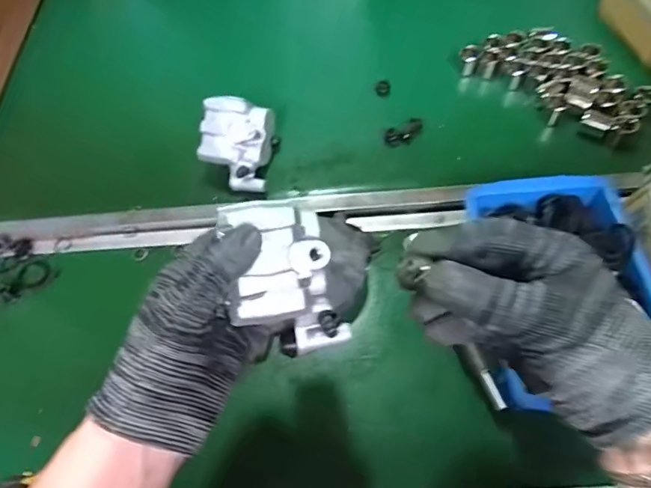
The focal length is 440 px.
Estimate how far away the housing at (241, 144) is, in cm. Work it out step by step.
Opposite edges: (237, 96), (237, 191)
True size ≈ 10.6 cm
Size in pixels = 191 − 96 = 95 px
Distance = focal length × true size ÷ size in pixels = 440 × 10.6 ÷ 95 = 49.1 cm
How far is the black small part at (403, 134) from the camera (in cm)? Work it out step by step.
Opposite edges: (384, 142), (423, 125)
True size ≈ 5.0 cm
Size in pixels = √((423 − 384)² + (142 − 125)²) = 43 px
Distance = focal length × true size ÷ size in pixels = 440 × 5.0 ÷ 43 = 51.2 cm
